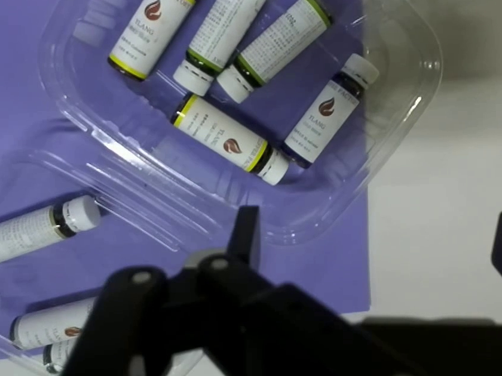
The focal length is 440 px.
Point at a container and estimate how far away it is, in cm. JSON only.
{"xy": [116, 156], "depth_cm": 29.0}
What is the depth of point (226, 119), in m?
0.275
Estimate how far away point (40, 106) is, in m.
0.276
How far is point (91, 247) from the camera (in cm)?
30.5
